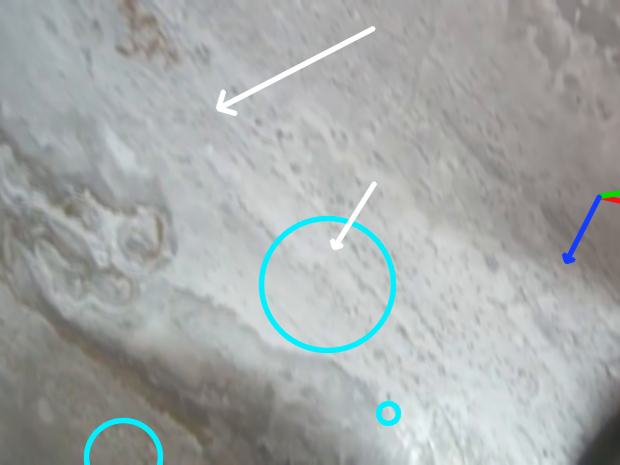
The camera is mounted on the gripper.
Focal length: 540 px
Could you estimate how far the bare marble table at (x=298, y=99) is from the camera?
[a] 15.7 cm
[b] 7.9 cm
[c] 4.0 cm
a
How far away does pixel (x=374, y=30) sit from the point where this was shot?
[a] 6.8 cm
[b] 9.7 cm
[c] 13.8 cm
c
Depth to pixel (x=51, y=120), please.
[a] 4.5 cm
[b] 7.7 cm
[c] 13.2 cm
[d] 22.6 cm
d
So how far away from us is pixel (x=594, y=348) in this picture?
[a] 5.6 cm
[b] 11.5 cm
b
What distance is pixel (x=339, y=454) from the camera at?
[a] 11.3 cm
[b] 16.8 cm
b
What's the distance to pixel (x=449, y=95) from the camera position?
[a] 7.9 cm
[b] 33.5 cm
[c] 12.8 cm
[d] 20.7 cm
c
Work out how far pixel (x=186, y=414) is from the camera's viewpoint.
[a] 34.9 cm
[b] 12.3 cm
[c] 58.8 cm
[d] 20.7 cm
d
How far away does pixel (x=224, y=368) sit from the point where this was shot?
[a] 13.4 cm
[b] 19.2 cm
b
